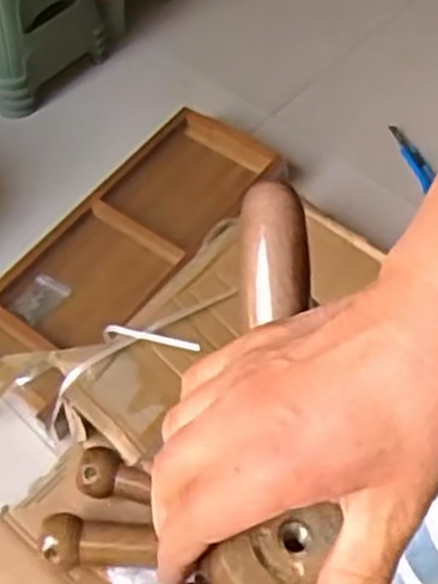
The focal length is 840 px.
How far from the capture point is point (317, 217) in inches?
57.61

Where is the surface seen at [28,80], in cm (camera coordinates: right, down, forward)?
(-40.2, -44.3, 171.0)

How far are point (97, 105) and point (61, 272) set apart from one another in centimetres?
54.1

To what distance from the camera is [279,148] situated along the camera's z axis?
1.715 metres

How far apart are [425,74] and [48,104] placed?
82.5 cm

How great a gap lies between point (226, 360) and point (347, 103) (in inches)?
61.02

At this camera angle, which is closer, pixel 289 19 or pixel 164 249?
pixel 164 249

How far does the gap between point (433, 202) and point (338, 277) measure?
1.082 m

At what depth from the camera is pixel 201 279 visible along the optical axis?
4.530 feet

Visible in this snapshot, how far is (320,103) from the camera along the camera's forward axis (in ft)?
5.894

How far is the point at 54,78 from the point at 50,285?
567 mm

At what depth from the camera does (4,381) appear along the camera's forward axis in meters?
1.304

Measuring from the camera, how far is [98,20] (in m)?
1.759

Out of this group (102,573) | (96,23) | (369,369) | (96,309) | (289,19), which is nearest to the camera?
(369,369)

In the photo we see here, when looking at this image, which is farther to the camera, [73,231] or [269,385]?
[73,231]

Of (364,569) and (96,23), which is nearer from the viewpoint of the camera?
(364,569)

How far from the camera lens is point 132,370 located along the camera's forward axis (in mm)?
1268

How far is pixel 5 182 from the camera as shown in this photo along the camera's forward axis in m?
1.739

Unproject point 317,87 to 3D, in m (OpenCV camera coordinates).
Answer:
(0.220, -0.453, 1.844)

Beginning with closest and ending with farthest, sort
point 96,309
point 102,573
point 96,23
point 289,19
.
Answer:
point 102,573 < point 96,309 < point 96,23 < point 289,19

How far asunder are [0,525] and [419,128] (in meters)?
1.129

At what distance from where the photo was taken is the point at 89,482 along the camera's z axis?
124.7 centimetres

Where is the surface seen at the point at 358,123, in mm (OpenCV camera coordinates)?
(294, -356, 1766)
